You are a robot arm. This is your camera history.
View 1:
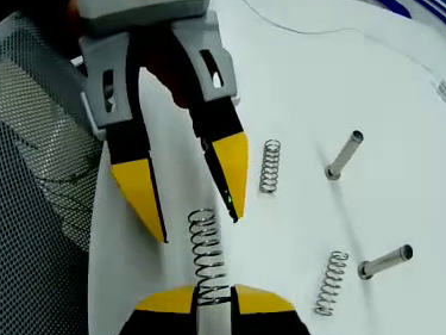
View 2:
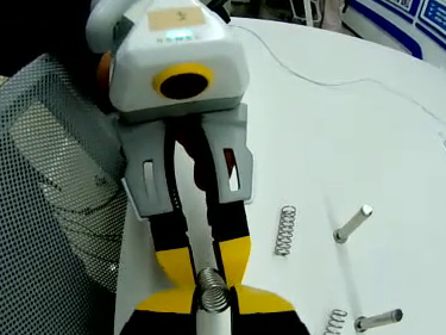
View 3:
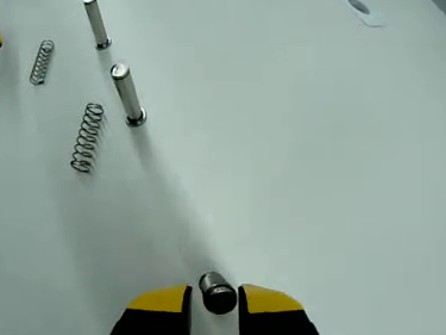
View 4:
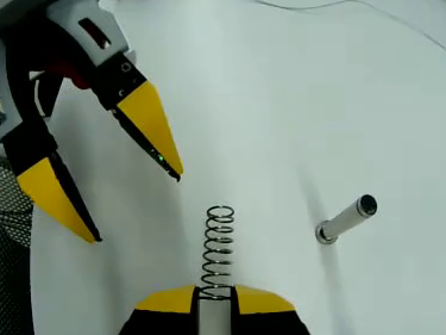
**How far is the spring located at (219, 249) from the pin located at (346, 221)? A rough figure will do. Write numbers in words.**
Seventy-nine millimetres.

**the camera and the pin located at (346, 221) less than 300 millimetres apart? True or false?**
True.

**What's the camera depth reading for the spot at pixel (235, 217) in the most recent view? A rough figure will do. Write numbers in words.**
One hundred sixty-four millimetres.

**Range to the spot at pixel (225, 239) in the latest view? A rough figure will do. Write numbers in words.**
One hundred fifty-six millimetres.

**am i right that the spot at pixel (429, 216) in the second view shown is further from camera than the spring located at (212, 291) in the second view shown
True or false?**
True.

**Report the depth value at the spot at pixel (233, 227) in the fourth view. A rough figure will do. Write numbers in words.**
One hundred sixty-one millimetres.

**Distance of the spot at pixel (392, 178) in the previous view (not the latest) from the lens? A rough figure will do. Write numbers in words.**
One hundred ninety-six millimetres.

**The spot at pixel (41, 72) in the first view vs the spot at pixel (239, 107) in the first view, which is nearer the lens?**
The spot at pixel (41, 72) in the first view.

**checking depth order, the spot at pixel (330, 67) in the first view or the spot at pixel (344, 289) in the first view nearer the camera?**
The spot at pixel (344, 289) in the first view.

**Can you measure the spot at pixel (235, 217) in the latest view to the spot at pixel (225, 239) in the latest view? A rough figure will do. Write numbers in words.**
Sixteen millimetres.

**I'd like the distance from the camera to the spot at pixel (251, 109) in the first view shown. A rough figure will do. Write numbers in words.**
Two hundred seventy-three millimetres.

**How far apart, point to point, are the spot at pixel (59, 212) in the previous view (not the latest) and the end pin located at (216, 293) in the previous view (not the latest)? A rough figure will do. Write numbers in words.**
One hundred twenty-five millimetres.

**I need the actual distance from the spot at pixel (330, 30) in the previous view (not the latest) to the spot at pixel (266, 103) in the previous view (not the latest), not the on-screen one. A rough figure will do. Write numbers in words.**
One hundred fifty-eight millimetres.

